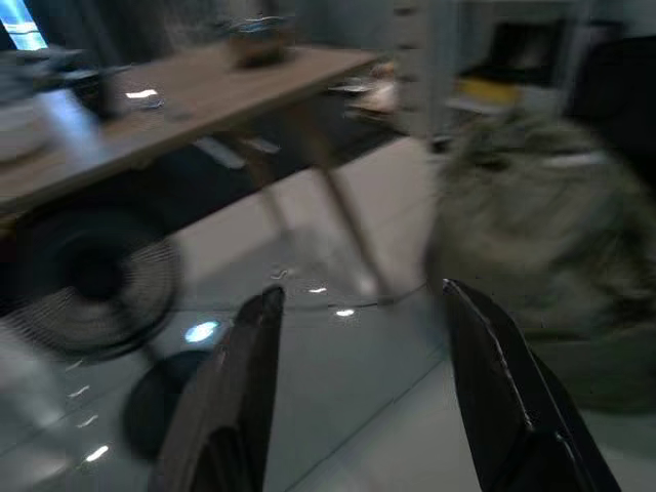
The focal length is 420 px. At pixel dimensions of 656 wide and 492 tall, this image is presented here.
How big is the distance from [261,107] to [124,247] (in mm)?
366

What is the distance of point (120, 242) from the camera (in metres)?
0.76

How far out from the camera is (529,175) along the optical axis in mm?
816

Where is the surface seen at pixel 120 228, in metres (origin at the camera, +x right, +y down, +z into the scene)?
(-0.386, -0.034, 0.753)

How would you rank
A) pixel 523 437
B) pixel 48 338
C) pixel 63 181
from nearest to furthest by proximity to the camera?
1. pixel 523 437
2. pixel 63 181
3. pixel 48 338

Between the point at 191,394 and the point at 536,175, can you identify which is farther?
the point at 536,175

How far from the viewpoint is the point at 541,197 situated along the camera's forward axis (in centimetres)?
78.7

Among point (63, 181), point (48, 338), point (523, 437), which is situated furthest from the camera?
point (48, 338)

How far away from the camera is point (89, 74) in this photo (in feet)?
2.24

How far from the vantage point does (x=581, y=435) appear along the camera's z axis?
0.208 ft

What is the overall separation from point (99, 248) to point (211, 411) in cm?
78.2

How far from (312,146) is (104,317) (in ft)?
1.71

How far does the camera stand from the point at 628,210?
775 mm

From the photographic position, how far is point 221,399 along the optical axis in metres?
0.07

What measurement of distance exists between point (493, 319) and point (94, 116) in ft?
2.65

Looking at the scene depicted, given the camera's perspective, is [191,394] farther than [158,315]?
No

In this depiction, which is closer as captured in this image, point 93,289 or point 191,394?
point 191,394

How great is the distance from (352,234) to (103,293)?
55.2 cm

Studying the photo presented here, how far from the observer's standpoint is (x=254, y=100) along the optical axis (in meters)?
0.67

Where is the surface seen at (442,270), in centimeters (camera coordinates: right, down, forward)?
(23.7, 5.0, 89.5)

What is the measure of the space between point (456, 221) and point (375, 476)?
0.53m

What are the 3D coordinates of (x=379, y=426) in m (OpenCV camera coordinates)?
(0.101, 0.386, 0.887)

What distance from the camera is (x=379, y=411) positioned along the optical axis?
92.1cm
